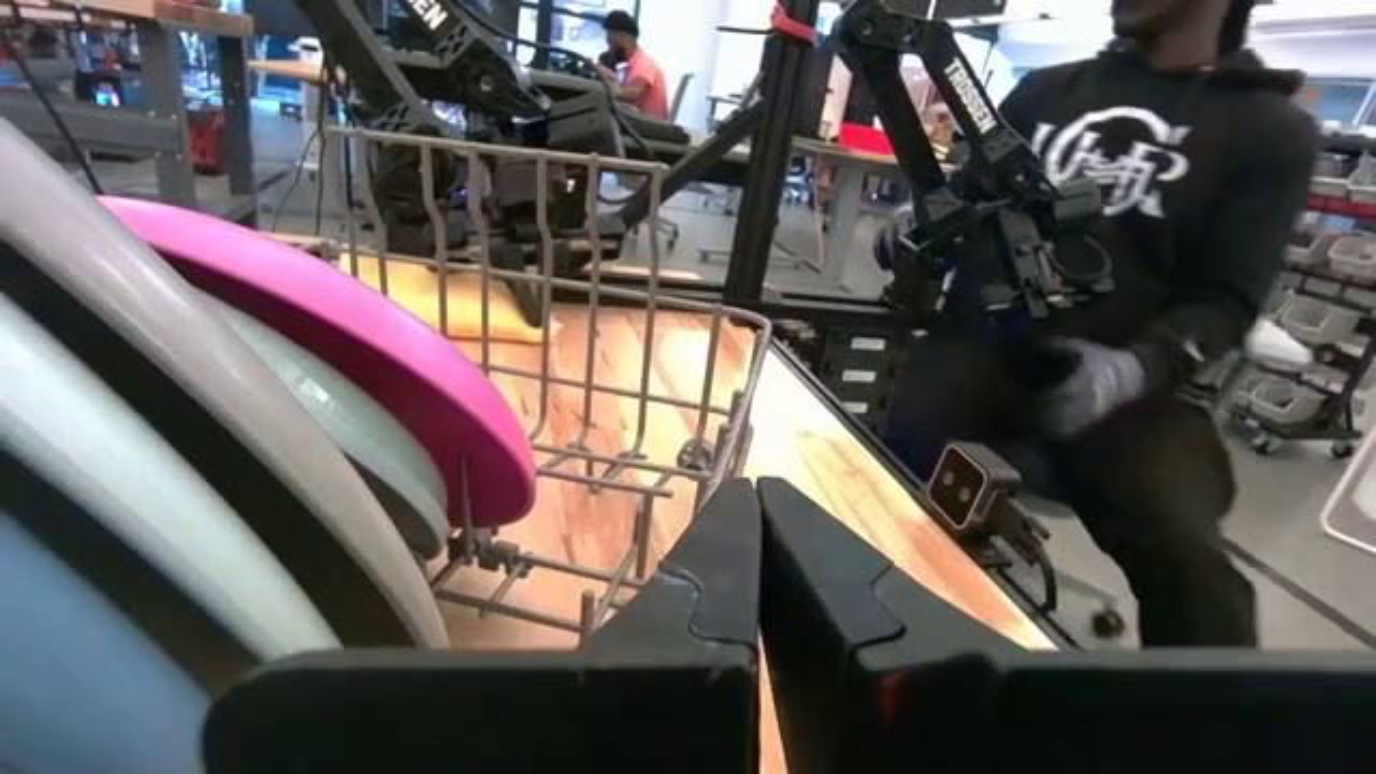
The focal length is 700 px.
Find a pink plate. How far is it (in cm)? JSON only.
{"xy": [254, 271], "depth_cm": 17.9}
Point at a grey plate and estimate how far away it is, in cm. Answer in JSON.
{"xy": [366, 431], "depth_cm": 19.5}
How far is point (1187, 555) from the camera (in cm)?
77.4
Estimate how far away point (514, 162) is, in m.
0.608
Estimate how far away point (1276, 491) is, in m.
2.923
